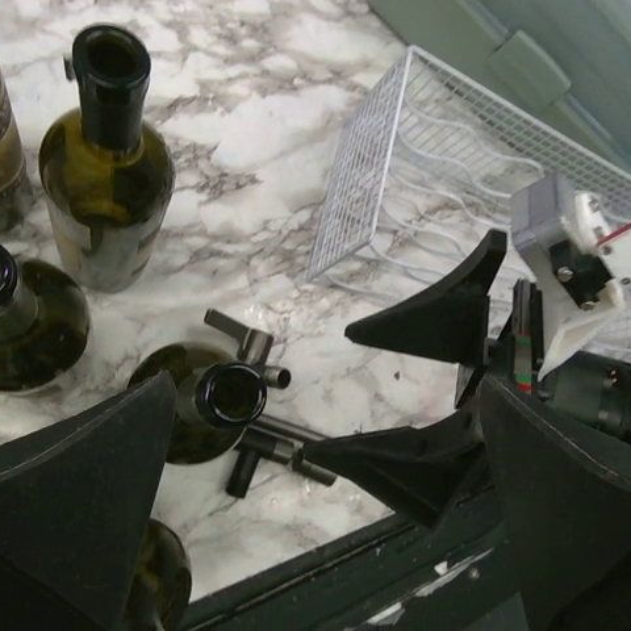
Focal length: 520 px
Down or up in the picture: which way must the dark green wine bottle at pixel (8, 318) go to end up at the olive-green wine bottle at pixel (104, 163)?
up
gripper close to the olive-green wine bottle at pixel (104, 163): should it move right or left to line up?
left
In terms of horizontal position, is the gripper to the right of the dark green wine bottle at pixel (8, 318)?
yes
